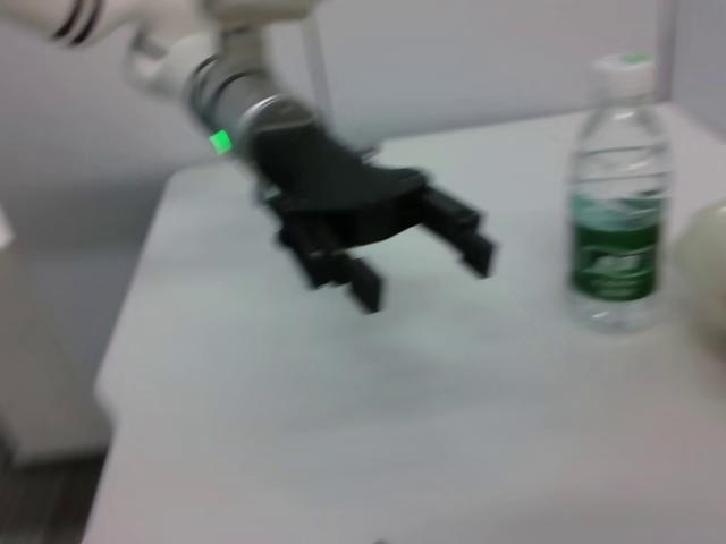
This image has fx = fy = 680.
**Question:** What is the true 3D distance from the bottle @ (x=615, y=204) to the surface at (x=567, y=432) in mm? A rough figure will do. Return JSON.
**Answer:** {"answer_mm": 138}

**Question:** How far away from the viewer does the surface at (x=144, y=334) sit in mm? A rough figure will do. Return JSON.
**Answer:** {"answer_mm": 521}

**Question:** I'd like the distance from the camera to the surface at (x=608, y=364). I need it in mm. A rough figure will do. Return JSON.
**Answer:** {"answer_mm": 439}

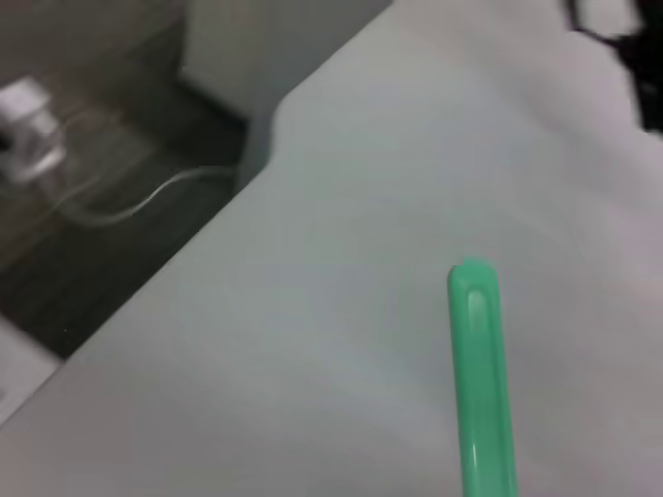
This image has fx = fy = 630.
**Question:** What is the true 3D distance from the surface at (x=139, y=45) to the green handle @ (x=482, y=377) in mm? A rough figure will do. Return JSON.
**Answer:** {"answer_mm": 1343}

**Question:** How far away from the viewer does the green handle @ (x=482, y=377) sit in mm? A rough figure will do. Return JSON.
**Answer:** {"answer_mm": 309}

**Question:** I'd like the distance from the camera to the surface at (x=9, y=252). I need it in mm. A rough figure will do. Return JSON.
**Answer:** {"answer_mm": 1073}

